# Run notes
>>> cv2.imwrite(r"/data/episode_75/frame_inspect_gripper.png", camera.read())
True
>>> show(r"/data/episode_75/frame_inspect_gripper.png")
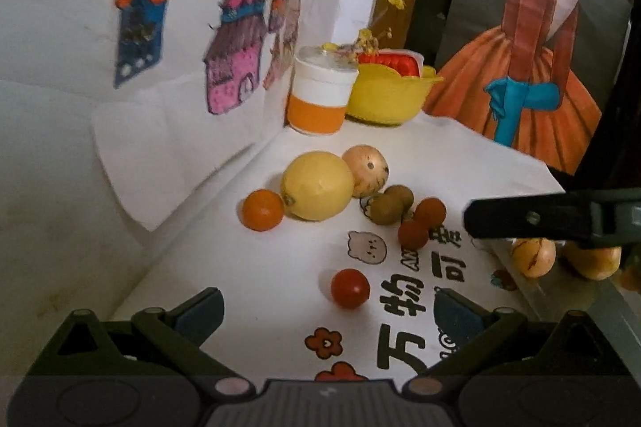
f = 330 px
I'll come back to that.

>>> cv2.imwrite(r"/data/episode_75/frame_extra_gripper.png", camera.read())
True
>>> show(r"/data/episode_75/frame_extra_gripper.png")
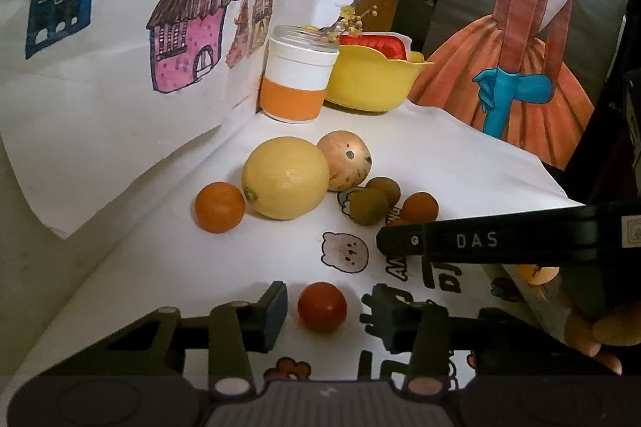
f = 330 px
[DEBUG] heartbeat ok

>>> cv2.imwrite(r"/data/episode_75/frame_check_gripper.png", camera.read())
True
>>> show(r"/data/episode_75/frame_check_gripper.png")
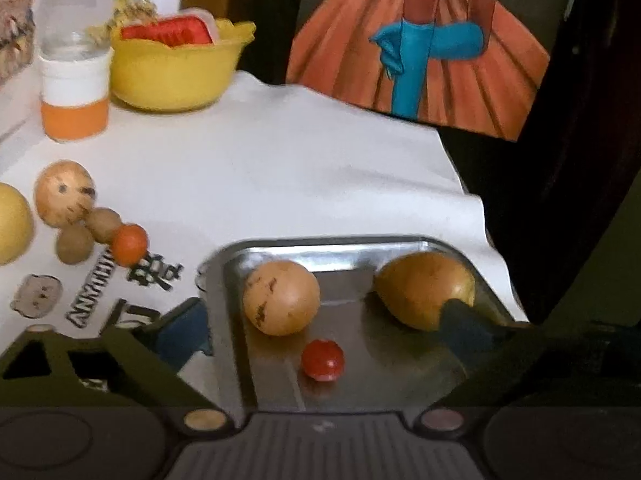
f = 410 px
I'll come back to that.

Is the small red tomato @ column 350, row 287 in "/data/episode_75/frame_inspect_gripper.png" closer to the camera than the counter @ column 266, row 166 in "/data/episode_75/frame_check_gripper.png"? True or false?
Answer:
true
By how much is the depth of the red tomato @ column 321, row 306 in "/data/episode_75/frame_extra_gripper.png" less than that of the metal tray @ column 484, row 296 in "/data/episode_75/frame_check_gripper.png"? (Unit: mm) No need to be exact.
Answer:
132 mm
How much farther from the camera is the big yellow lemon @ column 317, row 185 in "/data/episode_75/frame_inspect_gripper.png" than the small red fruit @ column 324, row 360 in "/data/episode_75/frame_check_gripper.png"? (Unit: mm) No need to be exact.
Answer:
38 mm
